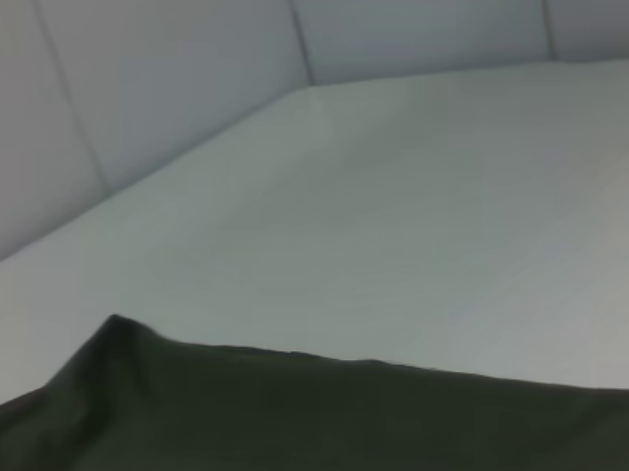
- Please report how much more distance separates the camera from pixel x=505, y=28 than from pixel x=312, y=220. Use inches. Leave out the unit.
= 9.7
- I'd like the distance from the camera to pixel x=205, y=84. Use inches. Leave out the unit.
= 45.8
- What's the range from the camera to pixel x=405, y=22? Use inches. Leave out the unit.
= 44.2
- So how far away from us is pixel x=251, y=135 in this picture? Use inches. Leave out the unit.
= 44.5
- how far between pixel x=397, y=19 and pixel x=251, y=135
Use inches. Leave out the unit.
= 9.2
